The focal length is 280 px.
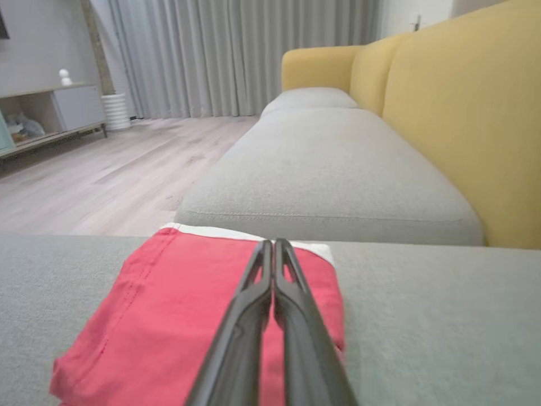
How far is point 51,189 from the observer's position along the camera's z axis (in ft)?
5.138

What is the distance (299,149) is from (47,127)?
248.6 centimetres

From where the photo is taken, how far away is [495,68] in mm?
510

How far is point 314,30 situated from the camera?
3063mm

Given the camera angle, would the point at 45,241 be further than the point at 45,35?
No

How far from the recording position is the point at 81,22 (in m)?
2.781

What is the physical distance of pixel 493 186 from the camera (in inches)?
18.73

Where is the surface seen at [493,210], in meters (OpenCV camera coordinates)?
(0.383, 0.013, 0.469)

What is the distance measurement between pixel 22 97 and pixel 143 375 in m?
2.908

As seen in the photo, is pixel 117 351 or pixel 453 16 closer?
pixel 117 351

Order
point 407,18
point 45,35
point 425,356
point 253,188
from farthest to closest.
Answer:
point 45,35 → point 407,18 → point 253,188 → point 425,356

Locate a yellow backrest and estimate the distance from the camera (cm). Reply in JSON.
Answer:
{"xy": [517, 113], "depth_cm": 44.0}

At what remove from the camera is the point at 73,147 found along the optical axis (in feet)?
8.011

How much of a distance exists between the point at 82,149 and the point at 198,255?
2.682m

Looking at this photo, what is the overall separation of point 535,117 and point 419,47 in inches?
26.97

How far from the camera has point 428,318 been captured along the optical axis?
0.210 metres

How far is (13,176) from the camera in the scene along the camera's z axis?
5.915 feet

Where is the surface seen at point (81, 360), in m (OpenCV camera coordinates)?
(-0.102, 0.085, 0.141)
